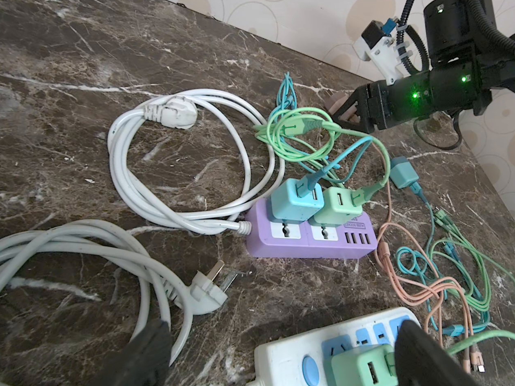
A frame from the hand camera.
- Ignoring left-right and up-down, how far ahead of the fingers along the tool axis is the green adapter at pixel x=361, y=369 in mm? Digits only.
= 58
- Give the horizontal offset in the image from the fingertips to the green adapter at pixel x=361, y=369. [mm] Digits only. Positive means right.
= 60
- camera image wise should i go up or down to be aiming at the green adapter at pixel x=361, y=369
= down
